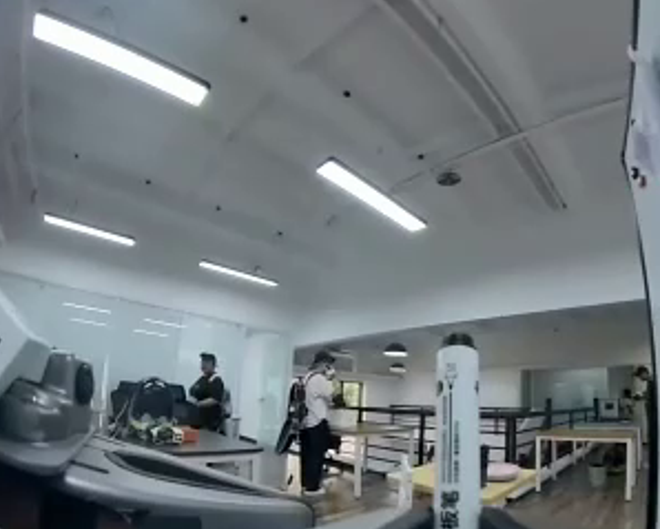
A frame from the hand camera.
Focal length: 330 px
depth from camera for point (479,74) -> 2.09 m.
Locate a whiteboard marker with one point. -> (455,485)
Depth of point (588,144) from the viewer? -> 2.23 m.
